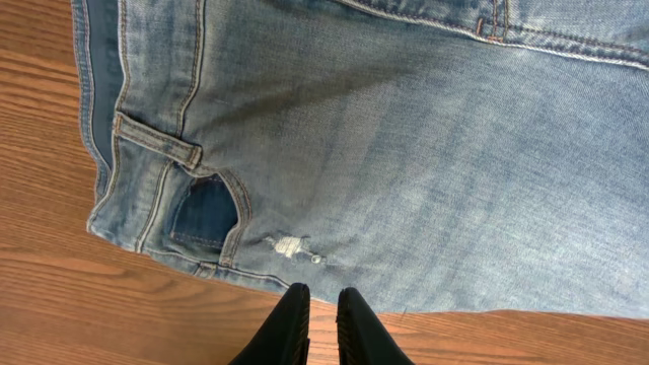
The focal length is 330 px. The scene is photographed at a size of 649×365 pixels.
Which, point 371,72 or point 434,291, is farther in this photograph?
point 434,291

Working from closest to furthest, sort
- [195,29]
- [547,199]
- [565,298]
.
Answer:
[195,29] < [547,199] < [565,298]

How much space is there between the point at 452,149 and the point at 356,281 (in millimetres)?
123

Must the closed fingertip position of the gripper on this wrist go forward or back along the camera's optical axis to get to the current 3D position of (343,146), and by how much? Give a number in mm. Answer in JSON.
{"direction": "forward", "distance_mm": 96}

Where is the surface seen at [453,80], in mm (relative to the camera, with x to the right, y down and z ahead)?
(71, -57, 183)

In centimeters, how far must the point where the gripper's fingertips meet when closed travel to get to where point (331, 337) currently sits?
21.9

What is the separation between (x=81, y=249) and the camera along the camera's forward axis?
26.6 centimetres

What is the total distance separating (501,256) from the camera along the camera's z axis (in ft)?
0.771

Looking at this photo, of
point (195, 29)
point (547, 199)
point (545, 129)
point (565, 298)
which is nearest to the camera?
point (195, 29)

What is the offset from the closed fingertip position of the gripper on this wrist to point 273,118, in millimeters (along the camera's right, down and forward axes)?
(-28, -70, 87)

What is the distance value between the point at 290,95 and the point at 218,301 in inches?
7.64

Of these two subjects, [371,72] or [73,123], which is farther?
[73,123]

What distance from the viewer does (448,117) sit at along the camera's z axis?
0.631 ft

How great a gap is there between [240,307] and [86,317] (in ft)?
0.504

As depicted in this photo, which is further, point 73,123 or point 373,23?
point 73,123

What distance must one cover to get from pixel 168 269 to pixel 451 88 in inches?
9.78

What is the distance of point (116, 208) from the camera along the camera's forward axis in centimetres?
23.2

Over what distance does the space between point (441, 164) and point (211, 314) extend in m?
0.230

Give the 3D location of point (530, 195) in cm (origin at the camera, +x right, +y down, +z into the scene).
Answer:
(13.2, 0.8, 21.1)

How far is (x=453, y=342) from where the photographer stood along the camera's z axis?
0.280m

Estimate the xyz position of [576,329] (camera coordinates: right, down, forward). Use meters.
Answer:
(0.202, 0.117, 0.262)

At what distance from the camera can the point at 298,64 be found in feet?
0.565

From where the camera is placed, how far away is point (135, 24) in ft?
0.567

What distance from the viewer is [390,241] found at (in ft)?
0.772

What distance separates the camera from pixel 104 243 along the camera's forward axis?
0.852 feet

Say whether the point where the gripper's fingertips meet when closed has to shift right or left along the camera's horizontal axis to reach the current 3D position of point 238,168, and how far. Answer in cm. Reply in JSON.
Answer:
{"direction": "left", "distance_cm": 5.2}

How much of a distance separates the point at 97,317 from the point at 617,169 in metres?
0.425
